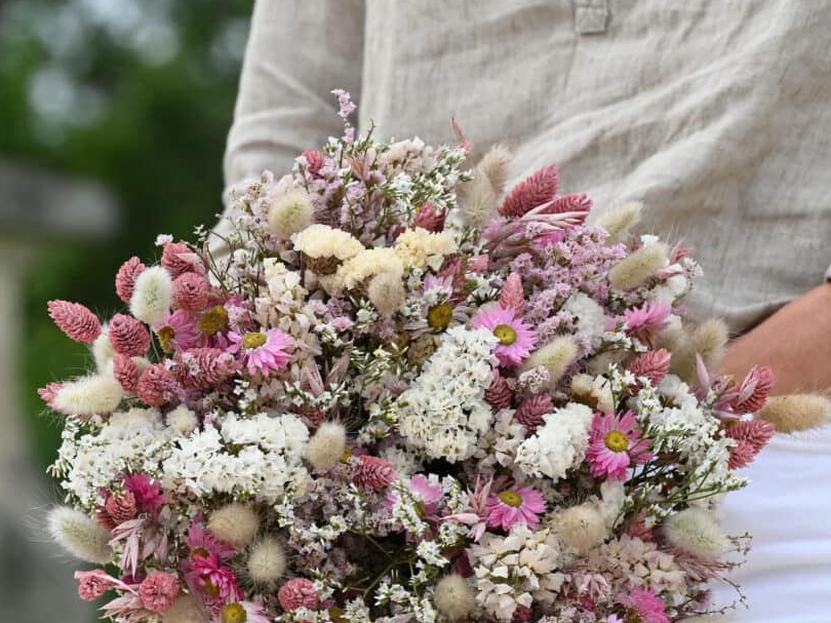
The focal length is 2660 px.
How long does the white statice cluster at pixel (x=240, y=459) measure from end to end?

5.7 cm

